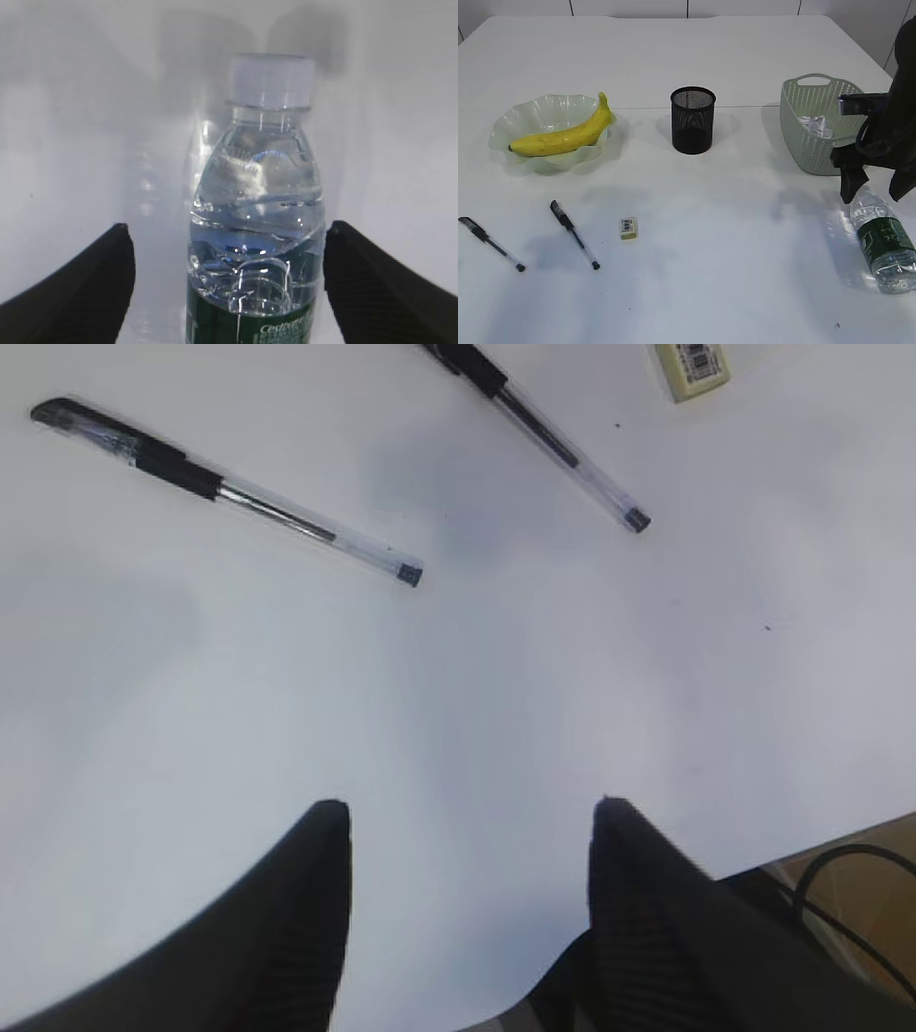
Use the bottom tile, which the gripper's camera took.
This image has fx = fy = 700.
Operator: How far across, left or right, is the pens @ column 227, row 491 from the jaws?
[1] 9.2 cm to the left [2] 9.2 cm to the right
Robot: 1
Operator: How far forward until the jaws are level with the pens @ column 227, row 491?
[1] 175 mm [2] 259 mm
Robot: 1
